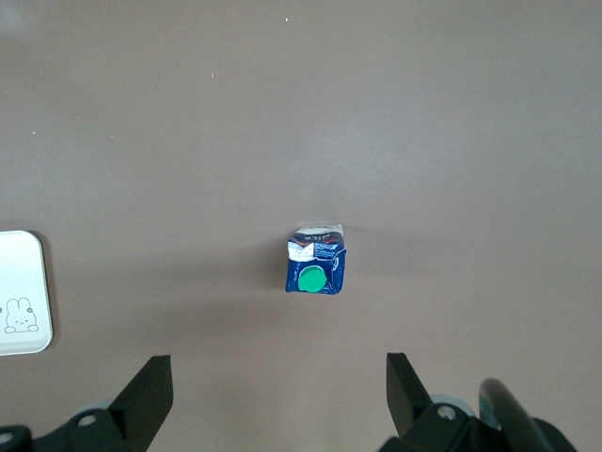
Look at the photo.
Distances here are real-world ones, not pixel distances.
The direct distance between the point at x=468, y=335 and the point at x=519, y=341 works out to 95 millimeters.
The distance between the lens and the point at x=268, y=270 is 647 millimeters.
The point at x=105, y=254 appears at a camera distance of 644 millimeters.
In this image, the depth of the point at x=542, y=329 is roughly 657 millimeters.
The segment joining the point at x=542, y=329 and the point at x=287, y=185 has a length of 530 millimeters.
